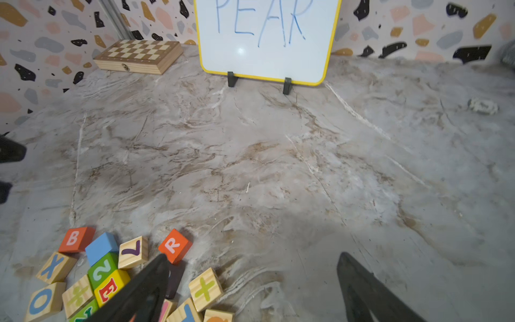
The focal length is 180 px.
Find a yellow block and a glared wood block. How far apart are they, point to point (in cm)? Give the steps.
Yellow block: pixel (118, 278), depth: about 21.4 cm
Glared wood block: pixel (206, 290), depth: about 20.2 cm
Offset in the image plane: about 10.8 cm
Depth offset = 21.4 - 20.2 = 1.2 cm
Distance = sqrt(offset in the image plane^2 + depth offset^2) = sqrt(10.8^2 + 1.2^2) = 10.9 cm
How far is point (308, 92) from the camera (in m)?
0.392
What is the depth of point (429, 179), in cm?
25.7
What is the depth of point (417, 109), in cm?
33.1
